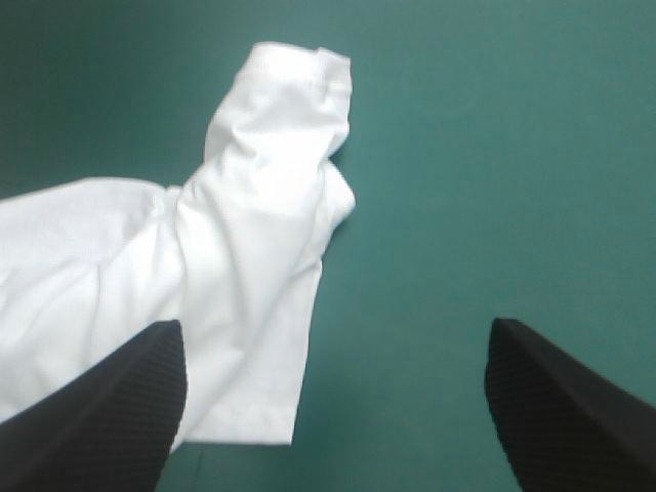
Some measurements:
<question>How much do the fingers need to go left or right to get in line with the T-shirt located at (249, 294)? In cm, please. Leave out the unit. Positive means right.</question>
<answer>-4.7</answer>
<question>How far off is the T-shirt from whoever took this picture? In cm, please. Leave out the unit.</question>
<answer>29.8</answer>
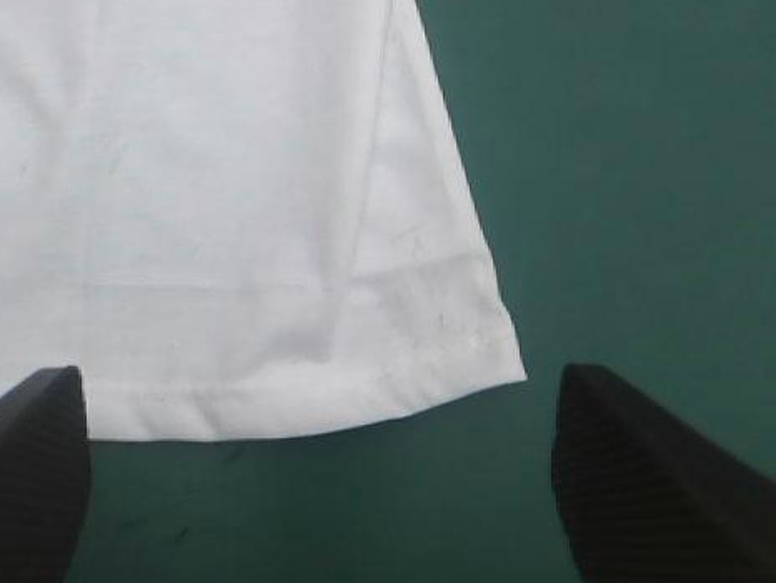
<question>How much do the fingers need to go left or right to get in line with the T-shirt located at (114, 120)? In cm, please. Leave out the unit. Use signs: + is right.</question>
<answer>-7.6</answer>
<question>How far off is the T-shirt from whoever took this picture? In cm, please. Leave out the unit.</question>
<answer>31.5</answer>
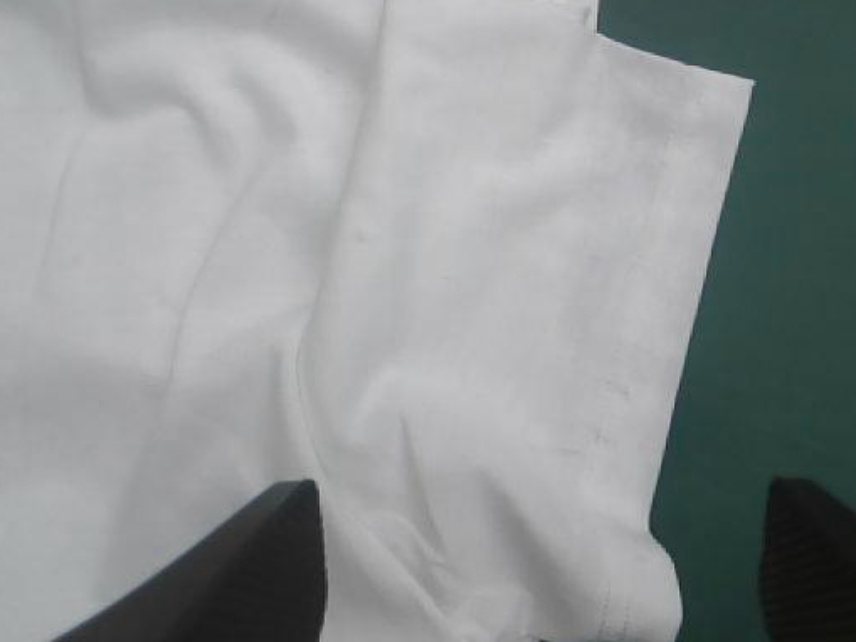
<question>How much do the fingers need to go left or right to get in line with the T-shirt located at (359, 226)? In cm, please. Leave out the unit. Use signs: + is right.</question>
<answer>-5.4</answer>
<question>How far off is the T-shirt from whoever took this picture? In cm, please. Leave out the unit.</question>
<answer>25.5</answer>
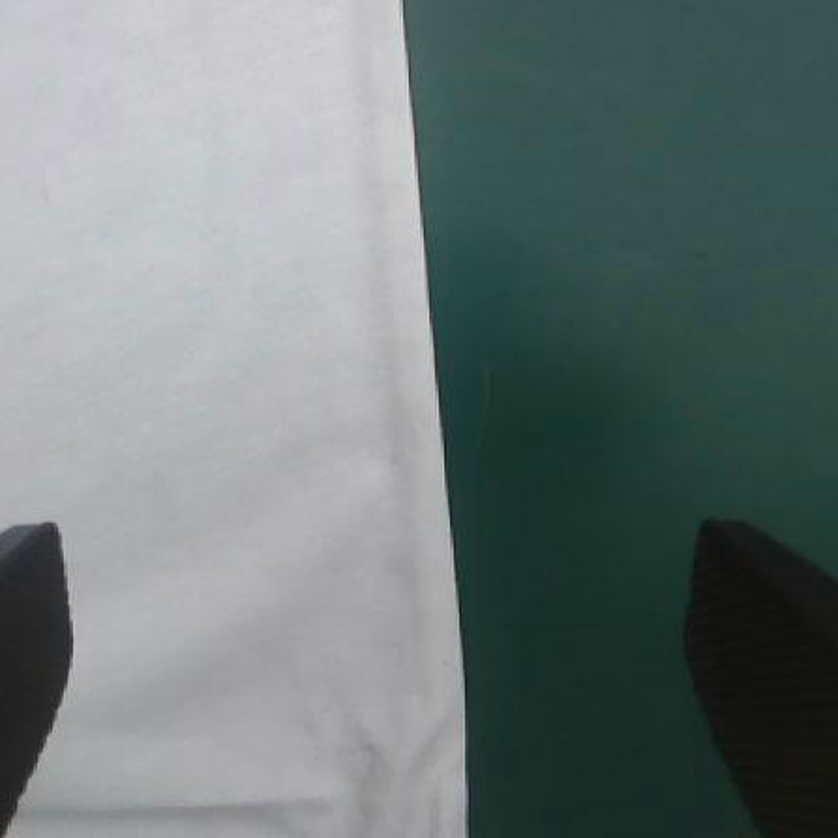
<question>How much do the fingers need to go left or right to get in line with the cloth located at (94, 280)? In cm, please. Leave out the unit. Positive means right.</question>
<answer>-6.9</answer>
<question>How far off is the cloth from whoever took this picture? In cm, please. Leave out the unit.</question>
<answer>23.2</answer>
